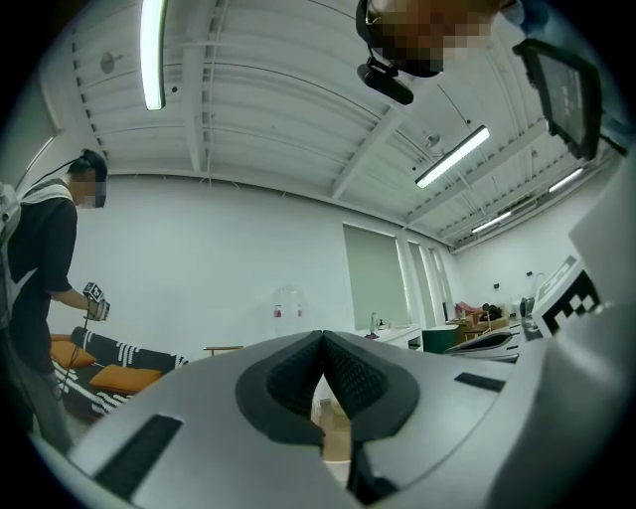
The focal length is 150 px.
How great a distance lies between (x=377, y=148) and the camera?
4.684 feet

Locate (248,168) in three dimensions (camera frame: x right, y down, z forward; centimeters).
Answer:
(-95.9, -118.1, 176.4)

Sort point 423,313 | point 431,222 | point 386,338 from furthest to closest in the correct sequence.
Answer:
1. point 431,222
2. point 423,313
3. point 386,338

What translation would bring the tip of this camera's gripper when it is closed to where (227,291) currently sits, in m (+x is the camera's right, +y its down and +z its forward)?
(-0.937, 0.313, 1.240)

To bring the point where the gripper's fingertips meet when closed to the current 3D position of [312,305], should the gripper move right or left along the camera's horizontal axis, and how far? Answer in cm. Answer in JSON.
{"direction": "left", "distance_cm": 8.9}

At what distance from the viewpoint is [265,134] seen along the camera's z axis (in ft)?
4.497

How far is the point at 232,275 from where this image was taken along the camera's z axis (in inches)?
56.06

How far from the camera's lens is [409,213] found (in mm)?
2845

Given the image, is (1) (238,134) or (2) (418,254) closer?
(1) (238,134)

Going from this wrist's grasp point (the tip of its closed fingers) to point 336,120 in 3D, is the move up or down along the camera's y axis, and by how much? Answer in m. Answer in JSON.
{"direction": "up", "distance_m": 1.495}

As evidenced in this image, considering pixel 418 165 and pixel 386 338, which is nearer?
pixel 386 338

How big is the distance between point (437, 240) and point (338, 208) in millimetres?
3177

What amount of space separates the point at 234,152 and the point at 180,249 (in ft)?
4.286

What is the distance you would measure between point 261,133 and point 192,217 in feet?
4.109

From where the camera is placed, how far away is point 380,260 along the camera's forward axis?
252.7 cm

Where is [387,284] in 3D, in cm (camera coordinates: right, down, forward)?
(113.8, 49.9, 239.0)

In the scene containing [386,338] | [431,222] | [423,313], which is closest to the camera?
[386,338]

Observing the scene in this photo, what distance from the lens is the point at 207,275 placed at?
131.4 centimetres

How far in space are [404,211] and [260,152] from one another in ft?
9.119

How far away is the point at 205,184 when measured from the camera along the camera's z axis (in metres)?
1.632

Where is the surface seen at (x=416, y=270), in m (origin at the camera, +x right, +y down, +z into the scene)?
(2.126, 0.341, 2.950)

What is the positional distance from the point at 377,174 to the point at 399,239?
156.8 cm

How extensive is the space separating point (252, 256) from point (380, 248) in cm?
215.3

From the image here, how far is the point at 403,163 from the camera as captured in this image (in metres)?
1.758

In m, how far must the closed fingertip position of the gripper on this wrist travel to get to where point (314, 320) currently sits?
1.627

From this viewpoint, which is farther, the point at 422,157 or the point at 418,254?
the point at 418,254

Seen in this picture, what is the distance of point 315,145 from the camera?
156.4cm
